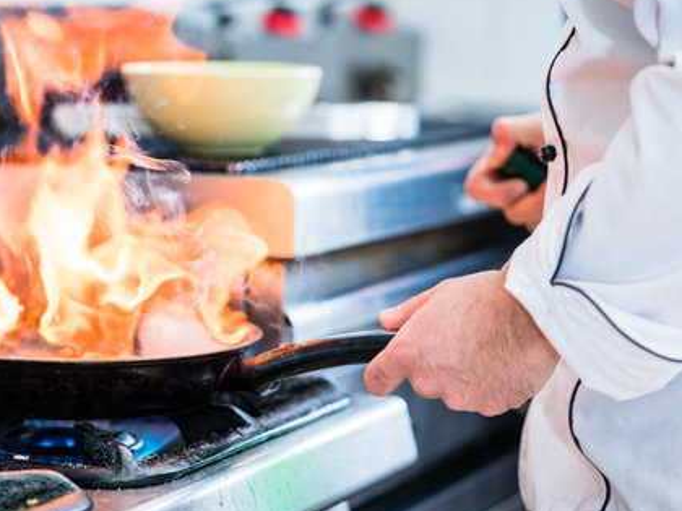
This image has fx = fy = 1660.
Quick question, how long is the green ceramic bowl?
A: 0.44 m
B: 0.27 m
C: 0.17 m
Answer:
C: 0.17 m
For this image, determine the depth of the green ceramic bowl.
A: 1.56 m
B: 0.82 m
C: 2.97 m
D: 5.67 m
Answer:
A: 1.56 m
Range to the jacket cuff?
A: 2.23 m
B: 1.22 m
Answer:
B: 1.22 m
